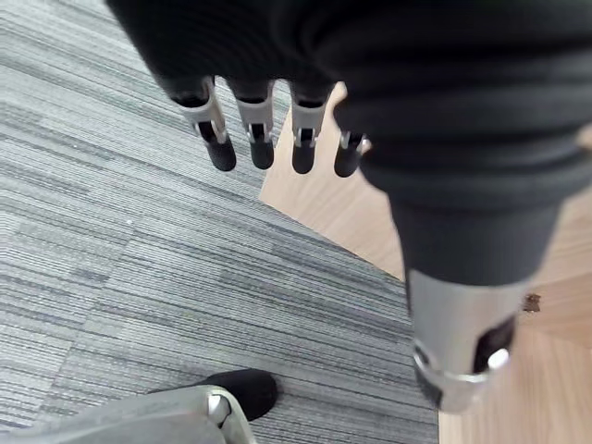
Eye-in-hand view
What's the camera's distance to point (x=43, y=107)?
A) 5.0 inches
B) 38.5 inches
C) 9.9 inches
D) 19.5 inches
D

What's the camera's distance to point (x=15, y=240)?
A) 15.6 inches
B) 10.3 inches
A

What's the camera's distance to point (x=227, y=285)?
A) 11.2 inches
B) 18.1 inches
B

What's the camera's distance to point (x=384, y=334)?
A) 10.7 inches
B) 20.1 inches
B

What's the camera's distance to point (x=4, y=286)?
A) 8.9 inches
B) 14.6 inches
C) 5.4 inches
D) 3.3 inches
B

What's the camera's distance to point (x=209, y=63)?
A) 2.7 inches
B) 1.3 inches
A

